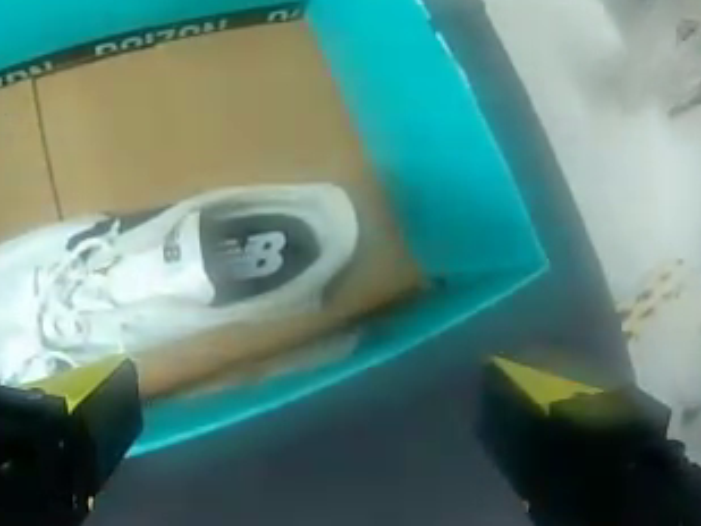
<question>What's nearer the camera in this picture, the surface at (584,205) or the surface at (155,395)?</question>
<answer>surface at (155,395)</answer>
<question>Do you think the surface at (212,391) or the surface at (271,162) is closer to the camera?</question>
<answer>surface at (212,391)</answer>
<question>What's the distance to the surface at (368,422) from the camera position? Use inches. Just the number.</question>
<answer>14.8</answer>
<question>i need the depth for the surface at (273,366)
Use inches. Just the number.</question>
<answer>13.4</answer>
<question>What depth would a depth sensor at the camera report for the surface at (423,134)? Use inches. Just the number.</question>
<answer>12.7</answer>
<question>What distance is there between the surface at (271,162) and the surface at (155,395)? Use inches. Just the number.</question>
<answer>8.0</answer>
